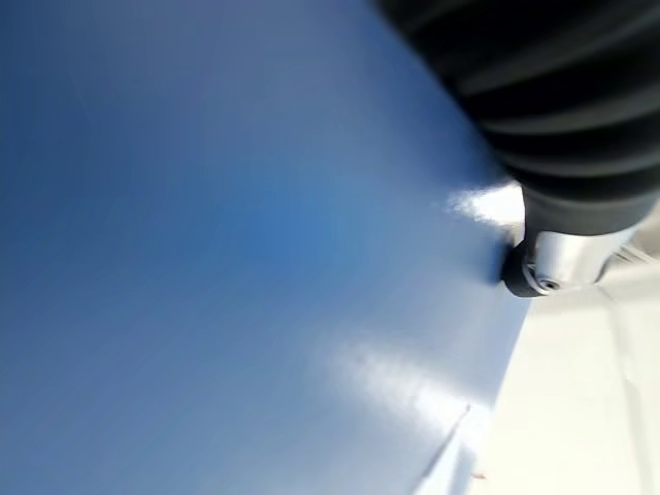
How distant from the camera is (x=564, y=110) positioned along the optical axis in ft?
0.228

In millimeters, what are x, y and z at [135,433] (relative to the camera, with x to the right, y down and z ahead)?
(-30, 25, 49)

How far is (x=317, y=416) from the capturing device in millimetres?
73

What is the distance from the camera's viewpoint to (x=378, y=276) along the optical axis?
0.227 ft

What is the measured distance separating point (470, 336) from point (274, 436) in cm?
8.3

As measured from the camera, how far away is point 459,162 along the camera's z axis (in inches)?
3.44

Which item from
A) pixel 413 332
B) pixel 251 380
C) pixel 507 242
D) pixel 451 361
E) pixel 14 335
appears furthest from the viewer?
pixel 507 242

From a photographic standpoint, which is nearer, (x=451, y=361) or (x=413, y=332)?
(x=413, y=332)

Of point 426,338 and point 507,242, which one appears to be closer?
point 426,338

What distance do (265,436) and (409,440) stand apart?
0.096 meters

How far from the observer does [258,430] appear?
0.061m

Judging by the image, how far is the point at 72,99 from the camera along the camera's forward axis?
0.090 ft

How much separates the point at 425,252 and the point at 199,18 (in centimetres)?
6.2

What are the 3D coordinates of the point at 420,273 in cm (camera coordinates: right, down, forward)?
(2.2, 0.2, 8.6)

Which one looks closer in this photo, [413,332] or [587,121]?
[587,121]

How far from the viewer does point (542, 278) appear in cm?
12.6

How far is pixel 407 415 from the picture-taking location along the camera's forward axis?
0.115 m

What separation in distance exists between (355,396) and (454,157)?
6.6cm

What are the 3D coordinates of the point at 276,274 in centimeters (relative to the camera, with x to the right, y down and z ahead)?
(-0.9, 0.1, 4.6)

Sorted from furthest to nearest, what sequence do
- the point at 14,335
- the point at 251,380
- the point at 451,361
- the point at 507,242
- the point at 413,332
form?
the point at 507,242 → the point at 451,361 → the point at 413,332 → the point at 251,380 → the point at 14,335

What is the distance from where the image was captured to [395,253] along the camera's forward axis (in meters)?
0.067

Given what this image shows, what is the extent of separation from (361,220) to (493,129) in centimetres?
5.8

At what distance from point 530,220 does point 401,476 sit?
4.92 inches
